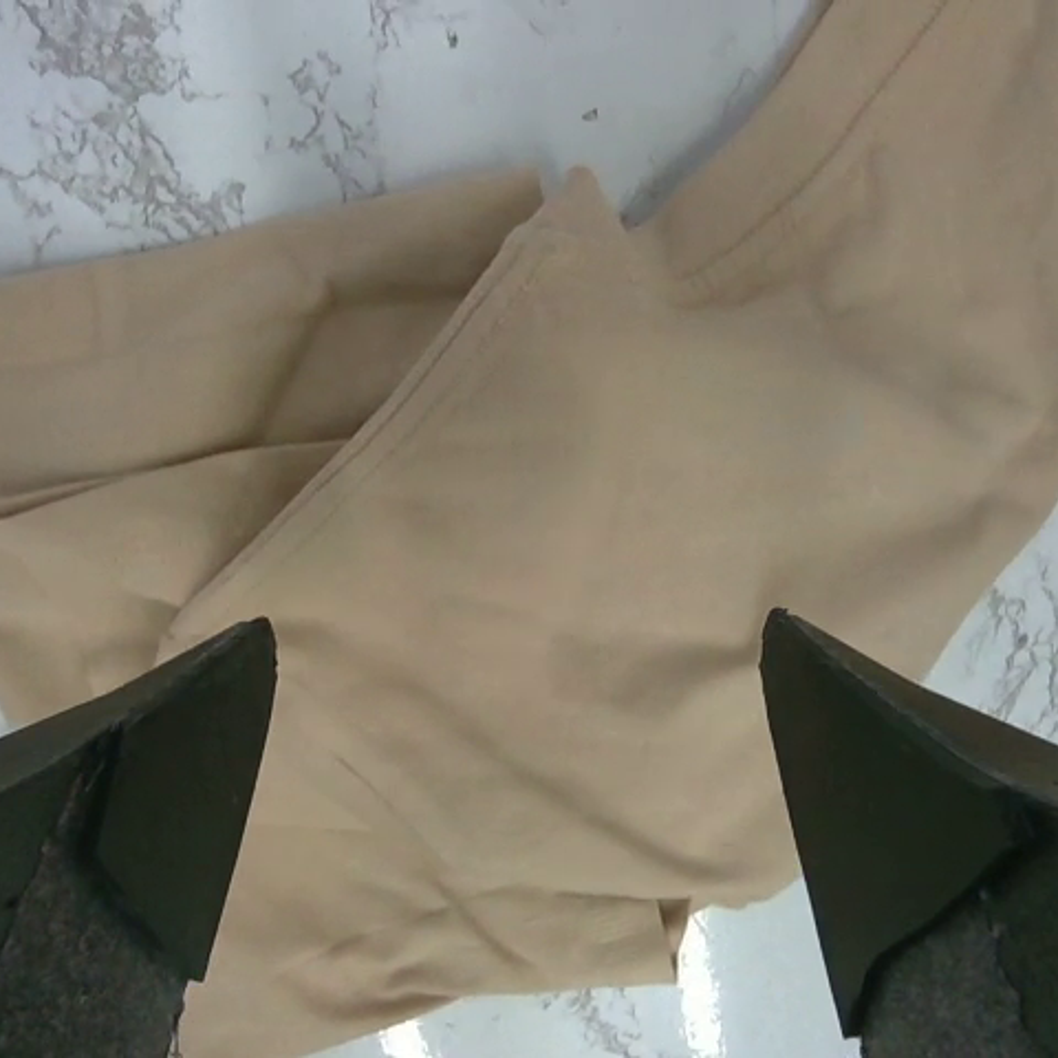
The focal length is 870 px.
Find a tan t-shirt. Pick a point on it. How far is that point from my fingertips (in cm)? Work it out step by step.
Where the fingertips would meet: at (514, 640), depth: about 14.9 cm
Tan t-shirt: at (578, 508), depth: about 21.5 cm
Forward = object depth - fingertip depth = 21.5 - 14.9 = 6.6 cm
Right of the fingertips: about 1.5 cm
Down from the fingertips: about -2.5 cm
Straight-line distance = sqrt(forward^2 + right^2 + down^2) = sqrt(6.6^2 + 1.5^2 + (-2.5)^2) = 7.2 cm
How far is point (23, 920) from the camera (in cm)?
7.5
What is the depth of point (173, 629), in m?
0.217
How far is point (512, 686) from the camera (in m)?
0.236
